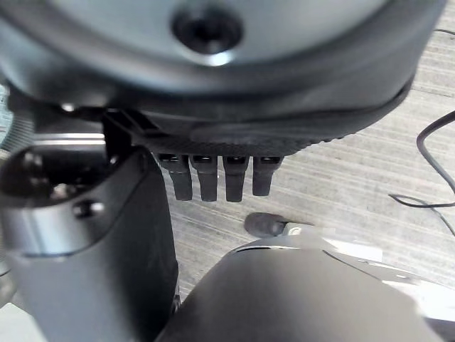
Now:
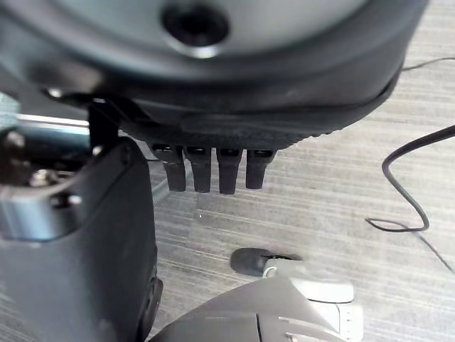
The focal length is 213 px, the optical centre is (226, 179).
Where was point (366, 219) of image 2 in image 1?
[390, 195]
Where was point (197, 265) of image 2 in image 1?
[211, 223]
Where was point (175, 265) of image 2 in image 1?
[190, 221]
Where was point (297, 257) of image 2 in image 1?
[311, 225]
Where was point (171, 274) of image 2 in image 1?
[186, 229]
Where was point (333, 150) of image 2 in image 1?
hidden
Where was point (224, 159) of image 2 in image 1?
moved
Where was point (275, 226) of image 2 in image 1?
[293, 194]
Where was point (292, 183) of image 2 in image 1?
[317, 152]
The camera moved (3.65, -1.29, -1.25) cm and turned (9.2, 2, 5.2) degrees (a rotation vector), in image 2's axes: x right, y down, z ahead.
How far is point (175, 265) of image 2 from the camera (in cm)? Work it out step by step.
Match in image 1: (190, 221)
Lens distortion: small
With the camera's turn undone = (190, 221) rotated by (-9.2, -2, -5.2) degrees = (186, 262)
Parallax in x = 186 - 175 = 11 px
Pixels from centre = 186 - 226 = -40 px
Depth = (focal length × move right - pixels from centre × move ahead) / parallax = (213 × 3.65 - (-40) × (-1.25)) / 11 = (777.45 - 50) / 11 = 727.45 / 11 = 66.1 cm
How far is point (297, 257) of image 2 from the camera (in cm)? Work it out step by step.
Match in image 1: (311, 225)
Lens distortion: small
With the camera's turn undone = (311, 225) rotated by (-9.2, -2, -5.2) degrees = (312, 253)
Parallax in x = 312 - 297 = 15 px
Pixels from centre = 312 - 226 = 86 px
Depth = (focal length × move right - pixels from centre × move ahead) / parallax = (213 × 3.65 - 86 × (-1.25)) / 15 = (777.45 - (-107.5)) / 15 = 884.95 / 15 = 59.0 cm
